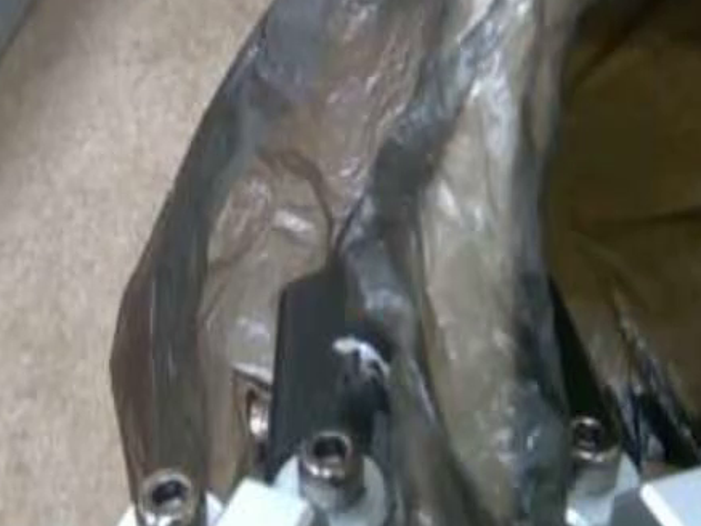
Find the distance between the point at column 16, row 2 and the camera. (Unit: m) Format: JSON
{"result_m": 0.721}
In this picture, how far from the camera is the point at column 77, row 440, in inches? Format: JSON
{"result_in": 19.0}
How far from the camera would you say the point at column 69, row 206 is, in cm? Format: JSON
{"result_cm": 60.1}
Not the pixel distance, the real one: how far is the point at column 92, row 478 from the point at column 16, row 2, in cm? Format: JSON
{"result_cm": 41.3}
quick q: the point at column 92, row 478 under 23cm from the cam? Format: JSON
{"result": false}
